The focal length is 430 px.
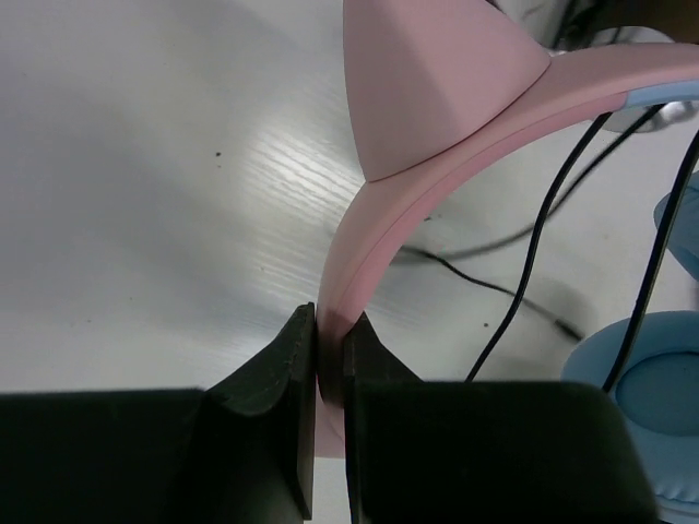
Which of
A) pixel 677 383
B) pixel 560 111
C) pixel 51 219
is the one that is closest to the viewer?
pixel 560 111

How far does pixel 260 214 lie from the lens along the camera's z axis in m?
0.225

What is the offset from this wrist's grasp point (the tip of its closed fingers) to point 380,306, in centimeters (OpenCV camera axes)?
(2.4, 0.9, 12.1)

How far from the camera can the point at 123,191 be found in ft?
0.650

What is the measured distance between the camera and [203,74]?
0.641 feet

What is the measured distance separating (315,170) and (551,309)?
0.217m

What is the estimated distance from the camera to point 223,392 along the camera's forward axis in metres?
0.075

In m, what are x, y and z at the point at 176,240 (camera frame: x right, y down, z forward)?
(-0.089, -0.011, 0.213)

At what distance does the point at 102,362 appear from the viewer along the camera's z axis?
0.715 ft

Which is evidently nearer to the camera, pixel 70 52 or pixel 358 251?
pixel 358 251

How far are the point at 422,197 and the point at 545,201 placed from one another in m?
0.229

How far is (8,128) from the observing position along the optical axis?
0.576 ft

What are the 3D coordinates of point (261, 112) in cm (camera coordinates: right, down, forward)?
(-4.5, -7.4, 21.0)

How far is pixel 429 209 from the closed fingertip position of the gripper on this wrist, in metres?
0.063

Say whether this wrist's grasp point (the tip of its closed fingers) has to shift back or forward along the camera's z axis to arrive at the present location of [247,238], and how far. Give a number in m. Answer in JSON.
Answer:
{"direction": "forward", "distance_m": 0.077}

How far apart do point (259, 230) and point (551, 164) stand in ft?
0.647

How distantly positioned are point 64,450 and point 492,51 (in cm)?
9.8

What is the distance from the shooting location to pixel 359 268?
10.5 cm

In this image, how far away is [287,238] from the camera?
0.234 metres

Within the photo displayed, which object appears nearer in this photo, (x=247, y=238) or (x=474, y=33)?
(x=474, y=33)

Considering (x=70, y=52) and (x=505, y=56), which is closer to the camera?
(x=505, y=56)

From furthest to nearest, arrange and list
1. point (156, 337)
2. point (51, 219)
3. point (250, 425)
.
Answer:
point (156, 337) > point (51, 219) > point (250, 425)

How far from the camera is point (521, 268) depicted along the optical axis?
0.304 metres

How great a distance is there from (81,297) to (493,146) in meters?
0.202

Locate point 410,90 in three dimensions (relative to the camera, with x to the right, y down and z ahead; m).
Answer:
(0.012, -0.038, 0.094)

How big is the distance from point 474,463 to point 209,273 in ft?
0.693

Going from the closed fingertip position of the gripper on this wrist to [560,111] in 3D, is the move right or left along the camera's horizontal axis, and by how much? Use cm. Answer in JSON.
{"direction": "right", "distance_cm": 4.9}
